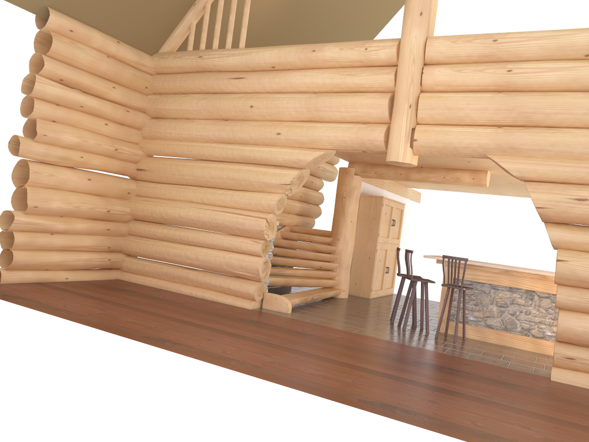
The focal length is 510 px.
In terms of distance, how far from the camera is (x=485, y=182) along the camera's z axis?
1010 cm

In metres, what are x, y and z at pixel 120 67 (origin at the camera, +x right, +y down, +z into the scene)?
(-3.15, -2.79, 9.24)

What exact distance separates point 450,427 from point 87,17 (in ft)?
27.0

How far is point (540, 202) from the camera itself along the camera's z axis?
6.51 meters

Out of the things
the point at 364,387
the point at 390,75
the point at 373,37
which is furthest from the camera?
the point at 373,37

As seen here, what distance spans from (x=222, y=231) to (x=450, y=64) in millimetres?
4556

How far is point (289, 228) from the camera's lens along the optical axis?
12.0 m

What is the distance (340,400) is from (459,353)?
10.8ft

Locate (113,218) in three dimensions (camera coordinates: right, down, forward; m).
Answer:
(-3.41, -0.05, 9.59)

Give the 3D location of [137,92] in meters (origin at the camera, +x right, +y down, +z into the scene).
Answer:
(-2.99, -2.45, 9.75)

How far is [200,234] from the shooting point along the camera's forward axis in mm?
9124

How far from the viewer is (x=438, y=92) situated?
7.49 m

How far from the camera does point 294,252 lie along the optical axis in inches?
436

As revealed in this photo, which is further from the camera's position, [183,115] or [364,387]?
[183,115]

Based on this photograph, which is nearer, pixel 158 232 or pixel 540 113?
pixel 540 113

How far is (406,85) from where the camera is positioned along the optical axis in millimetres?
7416

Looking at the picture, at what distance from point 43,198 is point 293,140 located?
4.16 meters

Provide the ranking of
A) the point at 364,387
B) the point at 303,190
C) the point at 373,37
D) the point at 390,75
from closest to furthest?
the point at 364,387 → the point at 390,75 → the point at 303,190 → the point at 373,37

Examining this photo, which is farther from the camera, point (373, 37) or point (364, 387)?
point (373, 37)

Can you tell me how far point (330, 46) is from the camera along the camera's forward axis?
26.9 ft

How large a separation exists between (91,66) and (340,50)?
4.26 m

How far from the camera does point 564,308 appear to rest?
6407mm

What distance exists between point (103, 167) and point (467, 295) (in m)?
6.83
